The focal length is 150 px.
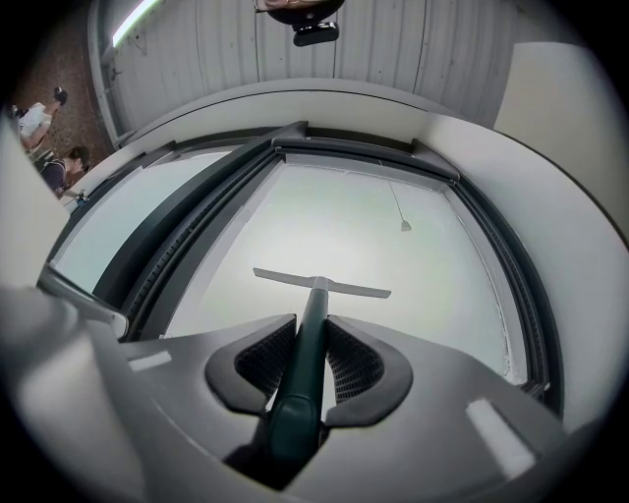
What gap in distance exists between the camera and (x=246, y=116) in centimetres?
97.2

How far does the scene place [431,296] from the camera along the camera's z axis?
251 millimetres

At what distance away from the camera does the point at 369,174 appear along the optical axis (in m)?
0.562

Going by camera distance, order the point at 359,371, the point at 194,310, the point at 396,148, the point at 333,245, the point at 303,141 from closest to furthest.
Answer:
the point at 359,371
the point at 194,310
the point at 333,245
the point at 303,141
the point at 396,148

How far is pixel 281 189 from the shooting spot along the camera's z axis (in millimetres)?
463

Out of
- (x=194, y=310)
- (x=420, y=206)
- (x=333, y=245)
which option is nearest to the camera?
(x=194, y=310)

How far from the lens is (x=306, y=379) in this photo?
6.1 centimetres

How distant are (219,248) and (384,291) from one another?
35.6 centimetres

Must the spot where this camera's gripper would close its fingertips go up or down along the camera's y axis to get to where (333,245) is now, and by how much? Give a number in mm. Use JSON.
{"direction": "up", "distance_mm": 57}

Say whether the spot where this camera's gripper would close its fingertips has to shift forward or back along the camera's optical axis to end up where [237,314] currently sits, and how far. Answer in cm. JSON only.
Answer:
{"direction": "forward", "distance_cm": 11.1}

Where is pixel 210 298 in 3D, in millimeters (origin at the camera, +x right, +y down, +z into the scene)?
(-193, 93, 229)

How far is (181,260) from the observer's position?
0.216 m

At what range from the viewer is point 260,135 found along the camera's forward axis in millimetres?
1077

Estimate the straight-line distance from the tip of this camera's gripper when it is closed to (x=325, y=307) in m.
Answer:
0.022

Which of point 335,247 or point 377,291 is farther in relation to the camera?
point 335,247

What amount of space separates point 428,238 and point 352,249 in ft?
0.765

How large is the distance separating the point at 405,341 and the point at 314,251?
0.842 ft

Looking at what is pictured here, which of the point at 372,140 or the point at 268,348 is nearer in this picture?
the point at 268,348

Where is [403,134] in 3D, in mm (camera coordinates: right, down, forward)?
(672, -883, 902)

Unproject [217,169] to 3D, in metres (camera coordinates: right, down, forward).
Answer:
(-0.261, -0.204, 0.322)

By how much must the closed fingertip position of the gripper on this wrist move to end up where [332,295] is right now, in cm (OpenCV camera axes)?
(3.3, 3.0, 14.3)

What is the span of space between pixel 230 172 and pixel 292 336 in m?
0.434

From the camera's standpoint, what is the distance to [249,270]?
0.272 metres

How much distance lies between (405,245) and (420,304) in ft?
0.489

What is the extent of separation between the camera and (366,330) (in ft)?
0.248

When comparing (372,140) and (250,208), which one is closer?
(250,208)

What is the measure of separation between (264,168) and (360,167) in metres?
0.367
